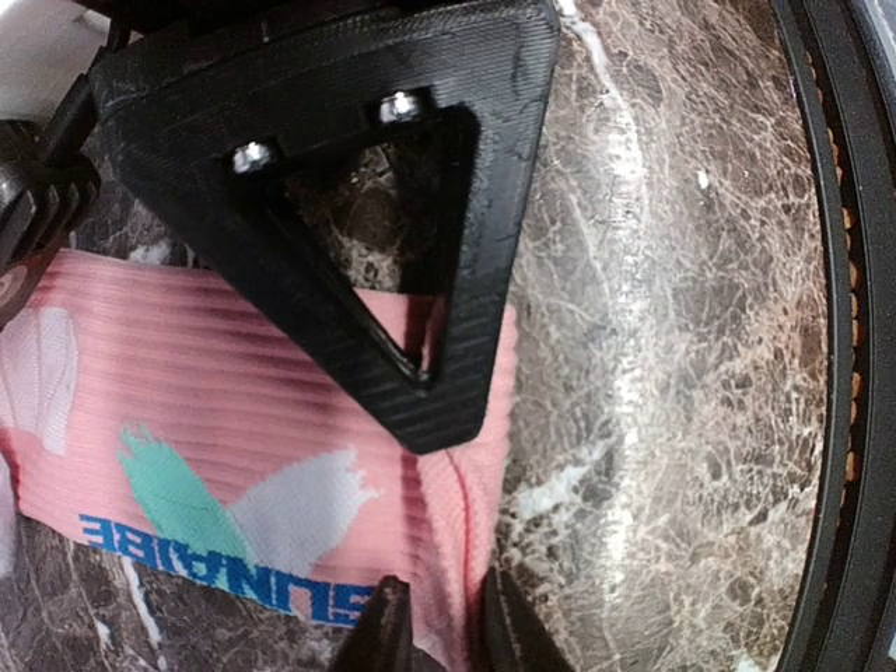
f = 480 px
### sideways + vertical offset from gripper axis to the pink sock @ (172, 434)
Shift 6.7 centimeters to the left and 2.3 centimeters up.

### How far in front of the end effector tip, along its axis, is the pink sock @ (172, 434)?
That'd be 2.3 centimeters.

